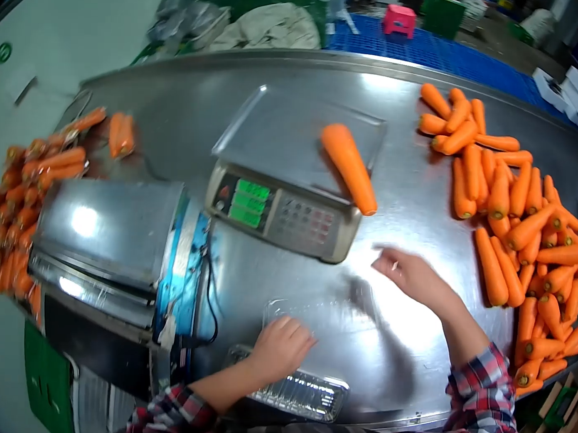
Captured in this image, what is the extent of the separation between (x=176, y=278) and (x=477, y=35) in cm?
327.5

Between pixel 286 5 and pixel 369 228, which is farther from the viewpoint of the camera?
pixel 286 5

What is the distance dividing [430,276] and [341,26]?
2421 mm

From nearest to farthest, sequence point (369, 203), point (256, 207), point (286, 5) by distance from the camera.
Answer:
point (369, 203) < point (256, 207) < point (286, 5)

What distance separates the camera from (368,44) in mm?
1781

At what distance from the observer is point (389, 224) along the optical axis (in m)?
0.548

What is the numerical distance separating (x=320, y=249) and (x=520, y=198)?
0.536m

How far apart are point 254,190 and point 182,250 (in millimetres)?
193

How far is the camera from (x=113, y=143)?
62.9cm

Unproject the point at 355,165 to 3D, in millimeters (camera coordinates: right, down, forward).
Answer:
(115, -89, 429)

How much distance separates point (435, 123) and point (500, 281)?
1.497ft

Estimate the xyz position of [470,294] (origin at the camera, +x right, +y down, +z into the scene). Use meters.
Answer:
(0.416, 0.189, 0.466)

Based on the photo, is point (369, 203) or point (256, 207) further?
point (256, 207)

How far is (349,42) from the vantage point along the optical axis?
1781mm

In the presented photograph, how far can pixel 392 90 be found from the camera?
70.0 centimetres

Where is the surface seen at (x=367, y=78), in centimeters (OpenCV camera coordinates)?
(26.0, -47.3, 75.1)

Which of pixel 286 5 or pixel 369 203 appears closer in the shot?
pixel 369 203

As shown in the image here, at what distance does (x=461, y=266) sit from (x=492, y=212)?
0.157 metres

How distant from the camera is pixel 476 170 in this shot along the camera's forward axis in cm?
51.4

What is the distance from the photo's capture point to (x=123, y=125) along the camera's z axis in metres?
0.658

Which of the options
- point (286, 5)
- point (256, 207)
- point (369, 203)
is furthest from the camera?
point (286, 5)

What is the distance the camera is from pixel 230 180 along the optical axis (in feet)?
1.770

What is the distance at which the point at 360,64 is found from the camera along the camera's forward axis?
0.758 m
